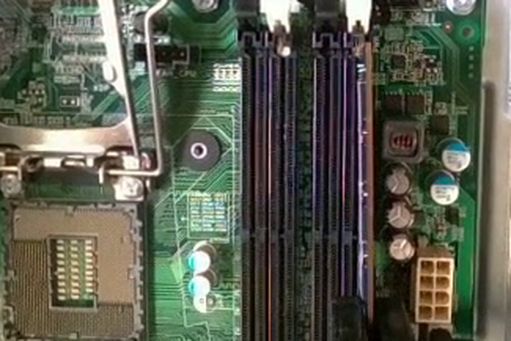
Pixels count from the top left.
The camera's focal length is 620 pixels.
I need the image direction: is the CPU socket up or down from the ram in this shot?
down
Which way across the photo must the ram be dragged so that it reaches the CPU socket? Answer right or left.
left
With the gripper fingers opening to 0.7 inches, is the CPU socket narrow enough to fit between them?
no
